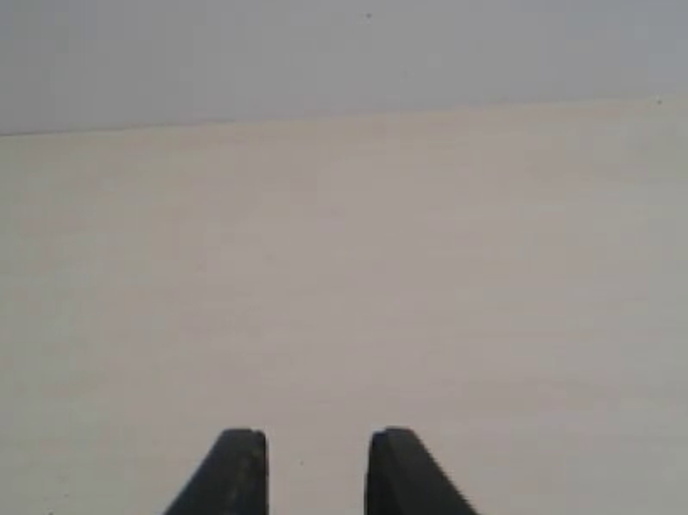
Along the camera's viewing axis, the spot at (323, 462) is 36.6cm out.
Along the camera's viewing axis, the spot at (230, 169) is 61.0cm out.
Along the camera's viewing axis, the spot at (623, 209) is 55.1cm out.
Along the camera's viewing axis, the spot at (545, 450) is 37.1cm out.
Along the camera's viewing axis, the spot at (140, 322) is 45.2cm out.
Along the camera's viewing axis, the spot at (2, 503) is 34.7cm out.
